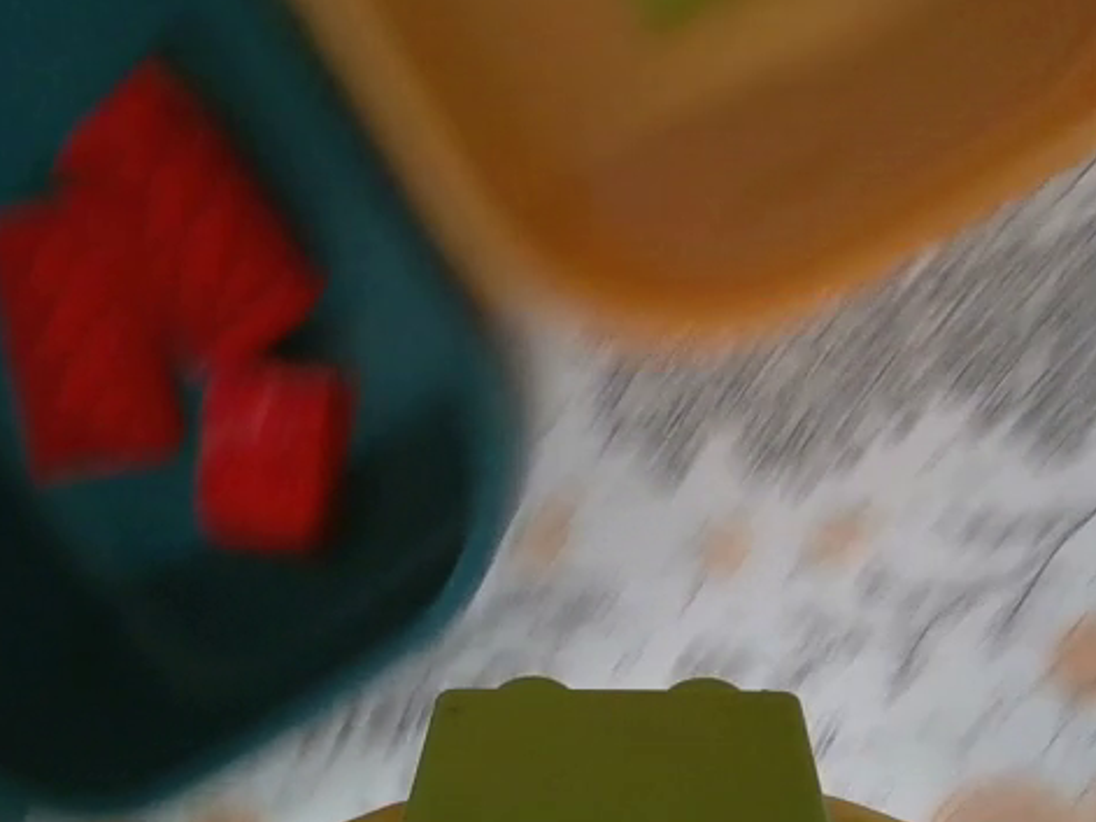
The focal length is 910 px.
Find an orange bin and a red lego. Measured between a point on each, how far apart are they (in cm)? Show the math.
Orange bin: at (699, 175), depth ≈ 21.6 cm
Red lego: at (275, 420), depth ≈ 22.7 cm
Difference across the image ≈ 12.0 cm
Depth difference = 22.7 - 21.6 = 1.1 cm
Straight-line distance = sqrt(difference across the image^2 + depth difference^2) = sqrt(12.0^2 + 1.1^2) = 12.1 cm
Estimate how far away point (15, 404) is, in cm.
26.0
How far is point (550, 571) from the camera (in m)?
0.242
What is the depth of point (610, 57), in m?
0.217
